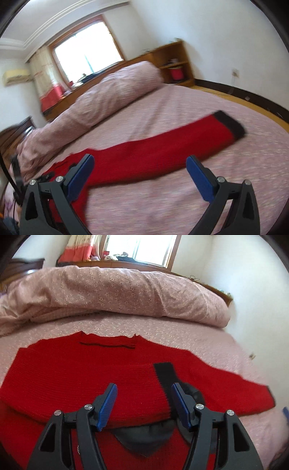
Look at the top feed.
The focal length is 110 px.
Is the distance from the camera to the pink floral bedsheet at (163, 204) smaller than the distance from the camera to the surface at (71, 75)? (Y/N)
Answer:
Y.
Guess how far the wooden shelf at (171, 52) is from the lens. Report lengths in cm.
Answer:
154.8 cm, roughly.
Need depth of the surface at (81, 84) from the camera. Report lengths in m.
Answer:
It's 1.899 m away.
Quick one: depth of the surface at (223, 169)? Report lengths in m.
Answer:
Estimated at 0.131 m.
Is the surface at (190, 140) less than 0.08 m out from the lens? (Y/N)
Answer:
N.
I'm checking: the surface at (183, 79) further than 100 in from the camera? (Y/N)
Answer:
N.
